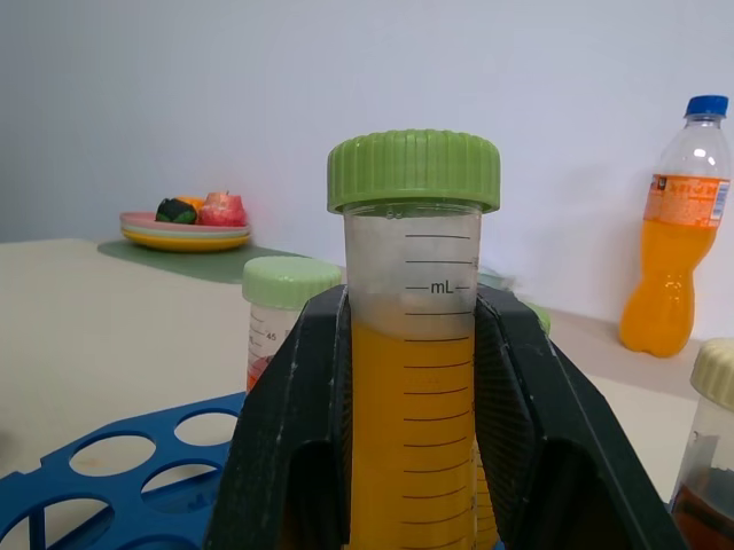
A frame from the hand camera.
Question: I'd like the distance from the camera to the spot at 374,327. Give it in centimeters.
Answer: 8.5 centimeters.

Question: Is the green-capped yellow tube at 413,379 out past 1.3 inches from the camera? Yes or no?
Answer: Yes.

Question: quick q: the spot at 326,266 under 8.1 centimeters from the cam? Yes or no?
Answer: No.

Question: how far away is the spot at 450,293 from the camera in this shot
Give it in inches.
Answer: 3.2 inches.

